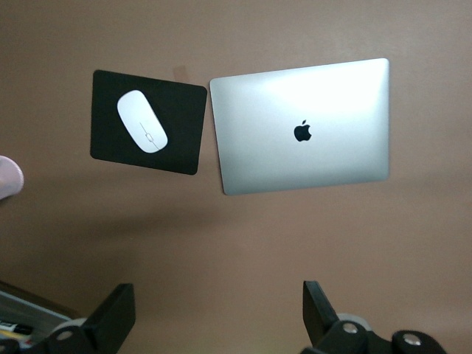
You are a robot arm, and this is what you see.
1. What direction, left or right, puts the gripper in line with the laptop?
Right.
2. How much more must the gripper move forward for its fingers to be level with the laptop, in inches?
13.8 inches.
